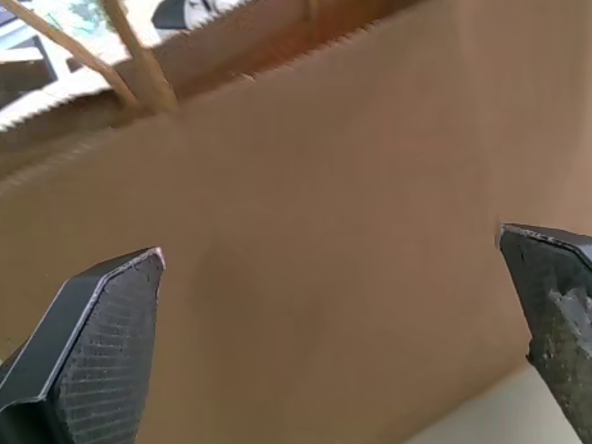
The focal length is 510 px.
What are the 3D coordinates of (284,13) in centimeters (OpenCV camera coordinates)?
(-0.4, -7.0, 17.0)

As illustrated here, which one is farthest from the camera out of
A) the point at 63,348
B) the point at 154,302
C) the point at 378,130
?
the point at 378,130

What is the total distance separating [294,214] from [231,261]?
0.02 m

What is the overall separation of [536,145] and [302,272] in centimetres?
8.4

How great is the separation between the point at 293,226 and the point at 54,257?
59 mm

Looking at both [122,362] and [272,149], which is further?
[272,149]

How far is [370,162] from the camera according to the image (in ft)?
0.45

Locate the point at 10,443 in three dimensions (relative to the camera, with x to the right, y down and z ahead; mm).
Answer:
(-33, 26, 58)

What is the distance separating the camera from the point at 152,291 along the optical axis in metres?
0.10

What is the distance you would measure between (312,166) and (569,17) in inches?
3.36

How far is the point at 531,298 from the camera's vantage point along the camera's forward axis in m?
0.09

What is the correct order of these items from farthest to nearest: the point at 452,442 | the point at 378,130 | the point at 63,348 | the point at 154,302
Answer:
the point at 452,442 > the point at 378,130 > the point at 154,302 > the point at 63,348

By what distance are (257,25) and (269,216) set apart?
0.240ft

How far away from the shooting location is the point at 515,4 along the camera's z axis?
0.14 metres

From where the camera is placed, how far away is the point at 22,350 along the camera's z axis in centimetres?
6.6

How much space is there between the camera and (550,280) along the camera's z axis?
8.4cm

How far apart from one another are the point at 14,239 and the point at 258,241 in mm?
58

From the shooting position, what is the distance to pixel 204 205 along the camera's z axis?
125mm

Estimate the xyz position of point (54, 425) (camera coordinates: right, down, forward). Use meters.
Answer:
(-0.029, 0.024, 0.060)

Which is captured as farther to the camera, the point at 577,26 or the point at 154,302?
the point at 577,26

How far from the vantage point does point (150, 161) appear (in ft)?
0.39

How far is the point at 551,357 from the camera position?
0.280ft

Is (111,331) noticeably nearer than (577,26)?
Yes
